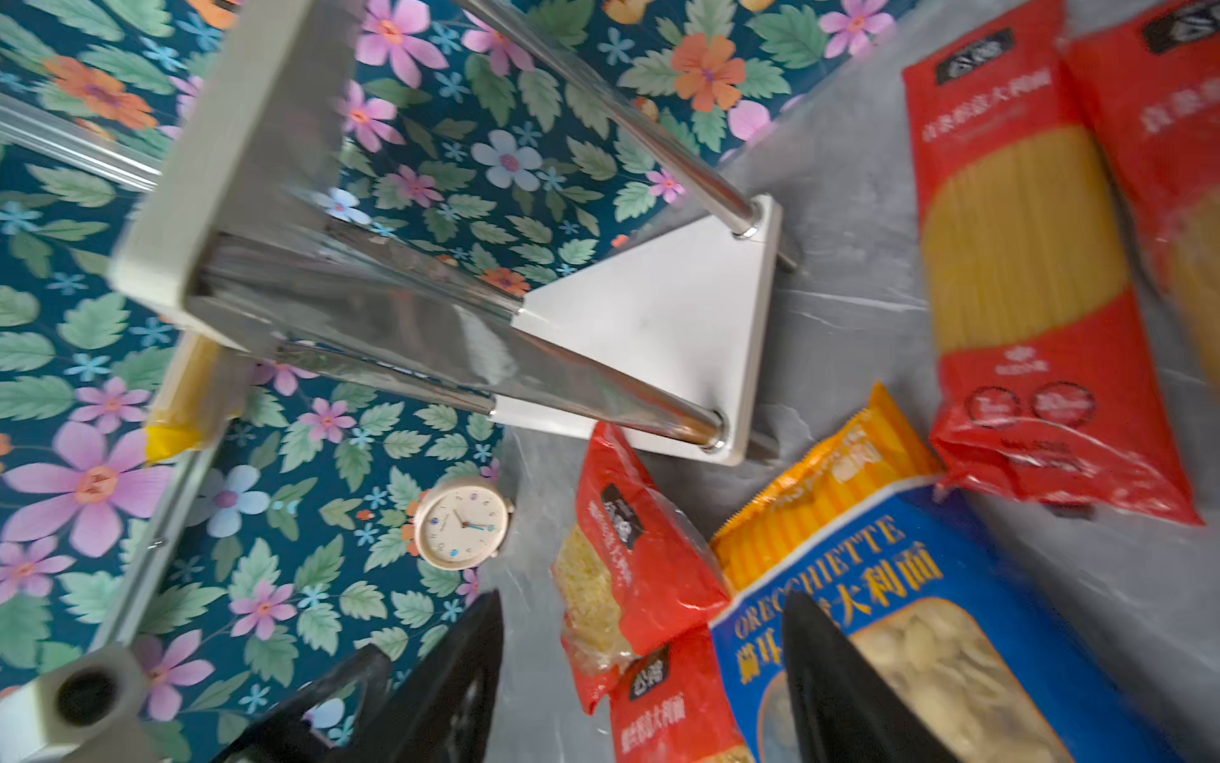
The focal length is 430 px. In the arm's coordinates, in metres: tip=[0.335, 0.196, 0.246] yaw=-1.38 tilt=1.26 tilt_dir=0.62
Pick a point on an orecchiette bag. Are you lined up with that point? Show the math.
Orecchiette bag: pixel (845, 533)
Spot straight below the gripper: (959, 636)
Offset right in the image ≈ -0.034 m
Offset up in the image ≈ 0.046 m
Image right, in the arm's axes = (cos(yaw), sin(yaw)) = (cos(-1.38), sin(-1.38)) = (0.190, -0.982)
Image up, in the arm's axes = (-sin(yaw), cos(yaw)) = (0.982, 0.190)
Move = offset right × image right + offset up × image up = -0.034 × (0.190, -0.982) + 0.046 × (0.982, 0.190) = (0.039, 0.042) m
New position = tip + move = (0.335, 0.196) + (0.039, 0.042) = (0.374, 0.238) m
Length of the move = √(0.039² + 0.042²) = 0.057 m
Lined up (within 0.02 m)? 0.057 ≥ 0.02, so no
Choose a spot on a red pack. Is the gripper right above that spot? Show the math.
Red pack: pixel (1052, 427)
Spot straight below the gripper: (959, 636)
Offset right in the image ≈ 0.063 m
Offset up in the image ≈ 0.075 m
Image right, in the arm's axes = (cos(yaw), sin(yaw)) = (cos(-1.38), sin(-1.38)) = (0.190, -0.982)
Image up, in the arm's axes = (-sin(yaw), cos(yaw)) = (0.982, 0.190)
Move = offset right × image right + offset up × image up = 0.063 × (0.190, -0.982) + 0.075 × (0.982, 0.190) = (0.086, -0.048) m
New position = tip + move = (0.335, 0.196) + (0.086, -0.048) = (0.421, 0.148) m
Length of the move = √(0.086² + (-0.048)²) = 0.098 m
Lined up (within 0.02 m)? 0.098 ≥ 0.02, so no
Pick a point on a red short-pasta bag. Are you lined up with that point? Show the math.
Red short-pasta bag: pixel (637, 573)
Spot straight below the gripper: (959, 636)
Offset right in the image ≈ -0.184 m
Offset up in the image ≈ 0.045 m
Image right, in the arm's axes = (cos(yaw), sin(yaw)) = (cos(-1.38), sin(-1.38)) = (0.190, -0.982)
Image up, in the arm's axes = (-sin(yaw), cos(yaw)) = (0.982, 0.190)
Move = offset right × image right + offset up × image up = -0.184 × (0.190, -0.982) + 0.045 × (0.982, 0.190) = (0.009, 0.189) m
New position = tip + move = (0.335, 0.196) + (0.009, 0.189) = (0.344, 0.385) m
Length of the move = √(0.009² + 0.189²) = 0.189 m
Lined up (within 0.02 m)? 0.189 ≥ 0.02, so no
